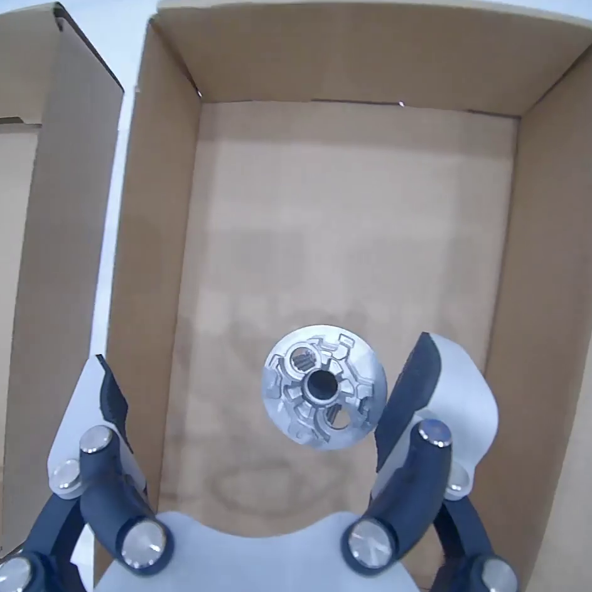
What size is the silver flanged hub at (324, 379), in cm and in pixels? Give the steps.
Actual span ≈ 4.3 cm
Opposite edges: (324, 325), (324, 449)
Span in pixels = 449 - 325 = 124 px
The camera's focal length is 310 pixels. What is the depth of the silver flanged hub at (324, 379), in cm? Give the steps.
Distance = focal length · actual span / span in pixels = 310 · 4.3 / 124 = 10.8 cm
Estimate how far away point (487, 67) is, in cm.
13.6
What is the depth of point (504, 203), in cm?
16.6
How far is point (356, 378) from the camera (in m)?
0.101
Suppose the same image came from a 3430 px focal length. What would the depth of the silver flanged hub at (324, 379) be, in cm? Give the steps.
Distance = focal length · actual span / span in pixels = 3430 · 4.3 / 124 = 118.9 cm
